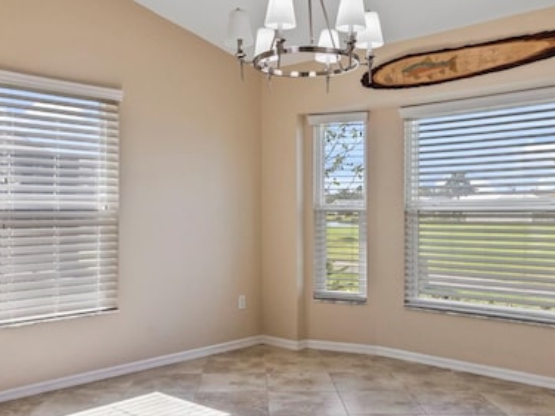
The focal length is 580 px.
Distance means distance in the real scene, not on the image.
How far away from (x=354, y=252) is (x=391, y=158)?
0.88 meters

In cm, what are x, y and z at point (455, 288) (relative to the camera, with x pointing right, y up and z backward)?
(142, -64, -464)

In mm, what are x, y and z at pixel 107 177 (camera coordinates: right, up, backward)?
(-1266, 224, -4334)

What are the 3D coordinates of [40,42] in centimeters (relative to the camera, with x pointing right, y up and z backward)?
(-161, 113, -398)

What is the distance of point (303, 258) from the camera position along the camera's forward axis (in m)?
5.30

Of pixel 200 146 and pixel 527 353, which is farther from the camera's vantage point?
pixel 200 146

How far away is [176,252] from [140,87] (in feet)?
4.41

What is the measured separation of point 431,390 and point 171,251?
2.25 meters

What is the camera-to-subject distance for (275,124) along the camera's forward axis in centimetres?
537

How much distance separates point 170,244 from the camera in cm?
473

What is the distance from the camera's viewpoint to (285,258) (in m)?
5.30

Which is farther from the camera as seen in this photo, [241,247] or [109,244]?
[241,247]

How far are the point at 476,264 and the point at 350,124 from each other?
1.60 meters

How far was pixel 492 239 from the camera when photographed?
4.44 m

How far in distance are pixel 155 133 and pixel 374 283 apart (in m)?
2.22

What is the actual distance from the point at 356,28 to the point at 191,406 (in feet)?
8.20

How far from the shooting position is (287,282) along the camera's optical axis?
5.30 m

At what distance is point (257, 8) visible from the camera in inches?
169

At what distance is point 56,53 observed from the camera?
4.06 meters

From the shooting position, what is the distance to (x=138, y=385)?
4133mm
